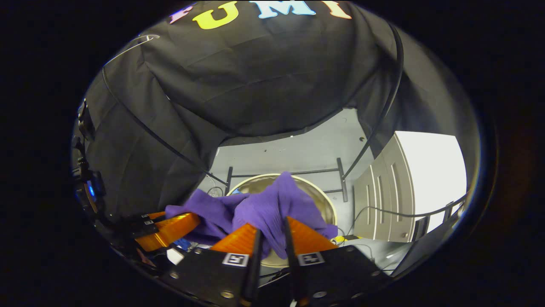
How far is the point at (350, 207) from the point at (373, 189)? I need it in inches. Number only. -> 12.9
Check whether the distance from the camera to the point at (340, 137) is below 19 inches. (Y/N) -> N.
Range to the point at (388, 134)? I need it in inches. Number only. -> 26.6
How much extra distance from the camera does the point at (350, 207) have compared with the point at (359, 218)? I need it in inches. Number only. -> 6.0
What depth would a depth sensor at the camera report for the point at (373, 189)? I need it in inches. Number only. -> 17.0
